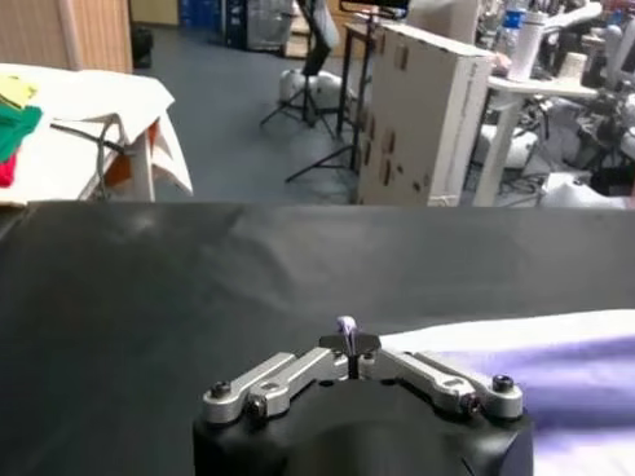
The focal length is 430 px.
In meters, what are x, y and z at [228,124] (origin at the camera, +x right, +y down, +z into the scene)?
(-0.660, -0.838, 3.173)

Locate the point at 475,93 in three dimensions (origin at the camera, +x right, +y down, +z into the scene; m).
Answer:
(0.443, -0.404, 1.172)

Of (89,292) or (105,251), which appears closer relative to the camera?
(89,292)

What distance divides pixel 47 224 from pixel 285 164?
2.292 meters

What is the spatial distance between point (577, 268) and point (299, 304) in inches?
11.71

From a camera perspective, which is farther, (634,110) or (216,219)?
(634,110)

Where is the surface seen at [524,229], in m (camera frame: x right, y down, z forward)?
(0.242, -0.010, 0.488)

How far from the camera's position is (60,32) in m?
1.655

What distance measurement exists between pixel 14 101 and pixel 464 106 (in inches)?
41.37

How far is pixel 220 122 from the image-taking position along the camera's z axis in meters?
3.212

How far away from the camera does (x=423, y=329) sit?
0.337 meters

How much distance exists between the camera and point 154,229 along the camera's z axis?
42.0cm

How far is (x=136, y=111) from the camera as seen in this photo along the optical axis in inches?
29.92

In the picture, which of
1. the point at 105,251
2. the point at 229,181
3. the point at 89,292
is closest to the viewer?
the point at 89,292

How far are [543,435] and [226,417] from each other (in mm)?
203

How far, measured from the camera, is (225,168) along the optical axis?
2543 millimetres

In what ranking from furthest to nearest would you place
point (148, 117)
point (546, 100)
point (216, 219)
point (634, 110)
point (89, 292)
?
point (546, 100), point (634, 110), point (148, 117), point (216, 219), point (89, 292)

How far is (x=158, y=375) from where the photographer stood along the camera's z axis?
27.9 cm

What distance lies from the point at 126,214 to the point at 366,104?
157.6 cm

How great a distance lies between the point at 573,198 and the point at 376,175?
1.032 m

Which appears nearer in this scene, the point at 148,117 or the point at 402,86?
the point at 148,117

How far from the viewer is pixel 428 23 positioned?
8.117 ft

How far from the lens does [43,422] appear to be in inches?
9.69
